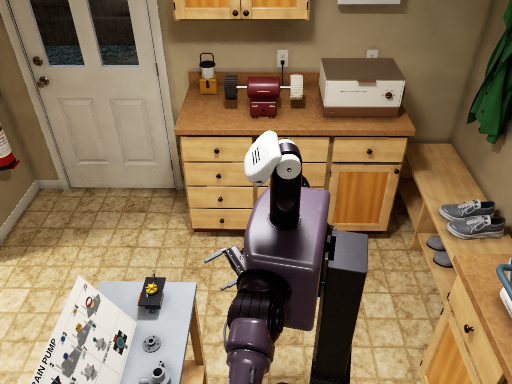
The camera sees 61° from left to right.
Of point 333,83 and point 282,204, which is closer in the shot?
point 282,204

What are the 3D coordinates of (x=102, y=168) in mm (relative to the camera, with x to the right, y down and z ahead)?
(-1213, -186, 3428)

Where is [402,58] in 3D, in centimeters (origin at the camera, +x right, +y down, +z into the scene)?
(95.6, -87.1, 282.9)

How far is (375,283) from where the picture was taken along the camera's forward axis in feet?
8.974

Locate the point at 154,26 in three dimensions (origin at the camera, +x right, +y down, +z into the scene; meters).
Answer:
(-0.640, -1.043, 2.732)

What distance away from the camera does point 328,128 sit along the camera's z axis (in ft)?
8.097

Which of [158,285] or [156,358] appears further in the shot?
[158,285]

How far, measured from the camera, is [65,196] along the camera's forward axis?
3474 mm

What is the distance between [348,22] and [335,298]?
2132mm

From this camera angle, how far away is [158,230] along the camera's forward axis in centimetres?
314.5

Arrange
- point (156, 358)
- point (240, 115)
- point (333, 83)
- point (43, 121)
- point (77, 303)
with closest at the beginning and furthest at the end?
point (77, 303) → point (156, 358) → point (333, 83) → point (240, 115) → point (43, 121)

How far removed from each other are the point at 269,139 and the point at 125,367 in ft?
3.355

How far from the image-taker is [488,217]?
235.4cm

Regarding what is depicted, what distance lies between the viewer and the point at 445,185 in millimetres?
2778

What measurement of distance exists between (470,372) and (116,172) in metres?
2.775

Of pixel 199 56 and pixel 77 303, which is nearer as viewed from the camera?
pixel 77 303

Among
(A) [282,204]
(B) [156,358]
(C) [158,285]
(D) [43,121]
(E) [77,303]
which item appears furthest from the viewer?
(D) [43,121]

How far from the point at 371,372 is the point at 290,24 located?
81.80 inches

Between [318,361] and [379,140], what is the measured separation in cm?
159.1

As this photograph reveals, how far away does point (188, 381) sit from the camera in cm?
200.4

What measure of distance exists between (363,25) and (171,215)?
1876 millimetres

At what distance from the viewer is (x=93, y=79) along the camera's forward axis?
117.06 inches

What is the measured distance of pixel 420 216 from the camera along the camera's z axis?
278.3 cm
